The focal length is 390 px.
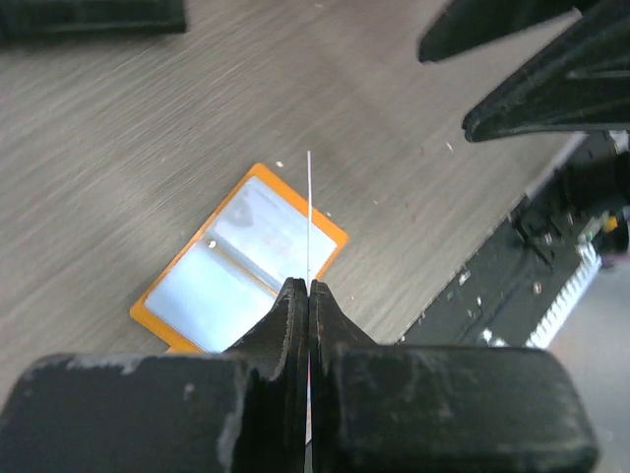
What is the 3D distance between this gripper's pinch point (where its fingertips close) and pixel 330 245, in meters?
0.188

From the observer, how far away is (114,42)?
312 mm

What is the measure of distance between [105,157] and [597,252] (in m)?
0.523

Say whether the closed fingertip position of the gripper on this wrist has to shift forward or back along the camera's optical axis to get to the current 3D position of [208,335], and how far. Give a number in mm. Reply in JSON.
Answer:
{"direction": "forward", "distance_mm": 144}

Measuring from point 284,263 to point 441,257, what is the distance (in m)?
0.161

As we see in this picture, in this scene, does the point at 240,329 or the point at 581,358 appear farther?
the point at 581,358

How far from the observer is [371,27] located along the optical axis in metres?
0.395

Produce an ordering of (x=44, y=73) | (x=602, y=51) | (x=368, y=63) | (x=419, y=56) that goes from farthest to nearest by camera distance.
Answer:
(x=368, y=63)
(x=44, y=73)
(x=419, y=56)
(x=602, y=51)

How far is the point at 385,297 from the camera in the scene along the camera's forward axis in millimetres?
355

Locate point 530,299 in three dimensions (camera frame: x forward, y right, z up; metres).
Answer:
(0.406, 0.226, -0.064)

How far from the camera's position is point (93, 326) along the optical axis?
277 millimetres

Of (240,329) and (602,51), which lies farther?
(240,329)

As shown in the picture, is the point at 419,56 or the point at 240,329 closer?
the point at 419,56

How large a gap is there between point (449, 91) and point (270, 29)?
19.9 centimetres

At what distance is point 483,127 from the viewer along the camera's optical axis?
0.142 metres

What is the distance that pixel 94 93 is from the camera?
302 millimetres

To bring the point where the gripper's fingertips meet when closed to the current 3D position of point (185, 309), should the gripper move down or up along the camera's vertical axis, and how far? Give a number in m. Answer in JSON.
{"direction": "down", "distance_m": 0.036}

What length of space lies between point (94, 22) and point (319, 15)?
202 millimetres

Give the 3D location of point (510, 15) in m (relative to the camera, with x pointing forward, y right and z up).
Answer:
(0.169, 0.086, 0.098)

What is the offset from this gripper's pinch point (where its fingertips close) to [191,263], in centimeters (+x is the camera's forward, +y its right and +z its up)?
(14.9, -9.3, -0.1)

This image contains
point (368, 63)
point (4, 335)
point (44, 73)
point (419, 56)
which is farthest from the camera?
point (368, 63)

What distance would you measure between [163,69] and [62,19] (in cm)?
7.4

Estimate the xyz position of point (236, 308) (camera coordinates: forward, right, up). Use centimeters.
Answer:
(30.4, -6.2, -5.5)

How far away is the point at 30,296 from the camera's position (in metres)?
0.268

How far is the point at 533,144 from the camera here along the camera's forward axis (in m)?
0.444

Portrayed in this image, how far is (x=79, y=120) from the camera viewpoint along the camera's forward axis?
29.5cm

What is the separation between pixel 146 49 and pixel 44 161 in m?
0.122
